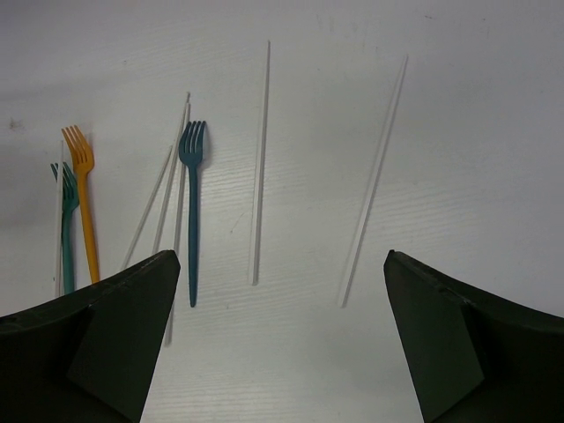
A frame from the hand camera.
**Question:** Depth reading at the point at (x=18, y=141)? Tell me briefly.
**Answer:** Maybe 36.8 cm.

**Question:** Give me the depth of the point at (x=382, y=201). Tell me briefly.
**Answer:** 30.1 cm from the camera.

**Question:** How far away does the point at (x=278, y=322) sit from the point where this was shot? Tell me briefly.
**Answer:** It's 30.5 cm away.

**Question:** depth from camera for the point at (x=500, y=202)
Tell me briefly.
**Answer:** Its depth is about 28.6 cm.

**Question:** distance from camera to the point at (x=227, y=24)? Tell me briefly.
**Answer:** About 34.4 cm from the camera.

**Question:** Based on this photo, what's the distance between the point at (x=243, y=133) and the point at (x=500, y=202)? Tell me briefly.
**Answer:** The distance is about 23.1 cm.

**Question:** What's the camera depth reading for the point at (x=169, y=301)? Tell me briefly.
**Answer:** Somewhere near 14.1 cm.

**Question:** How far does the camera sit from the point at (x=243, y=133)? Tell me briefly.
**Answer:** 32.9 cm, roughly.

